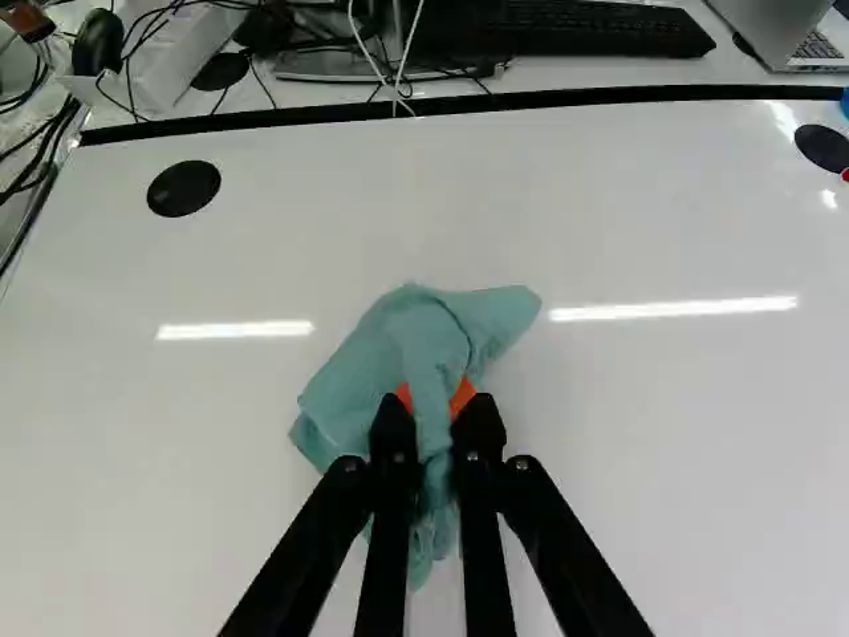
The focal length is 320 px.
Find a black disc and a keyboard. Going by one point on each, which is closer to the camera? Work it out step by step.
Black disc: pixel (185, 189), depth ≈ 38.5 cm
Keyboard: pixel (597, 24), depth ≈ 43.6 cm
Comparison: 38.5 < 43.6
Closer: black disc
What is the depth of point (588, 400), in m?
0.285
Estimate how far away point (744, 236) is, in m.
0.341
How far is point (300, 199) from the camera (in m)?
0.376
